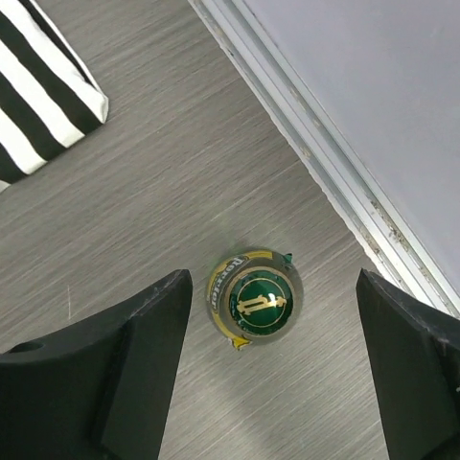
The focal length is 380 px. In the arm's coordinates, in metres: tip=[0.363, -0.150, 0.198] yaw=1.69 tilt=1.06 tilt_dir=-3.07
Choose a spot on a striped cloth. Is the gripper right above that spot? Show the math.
Striped cloth: pixel (41, 101)
Where the gripper would land: (259, 293)
Gap right in the picture ≈ -0.187 m
Gap up in the picture ≈ 0.159 m
Picture right, in the arm's axes = (cos(yaw), sin(yaw)) = (cos(1.69), sin(1.69)) = (-0.119, 0.993)
Picture up, in the arm's axes = (-sin(yaw), cos(yaw)) = (-0.993, -0.119)
Move = gap right · picture right + gap up · picture up = -0.187 · (-0.119, 0.993) + 0.159 · (-0.993, -0.119) = (-0.136, -0.205) m
Goal = tip + move = (0.363, -0.150) + (-0.136, -0.205) = (0.227, -0.355) m
Distance to move = √((-0.136)² + (-0.205)²) = 0.246 m
Lined up (within 0.02 m)? 0.246 ≥ 0.02, so no
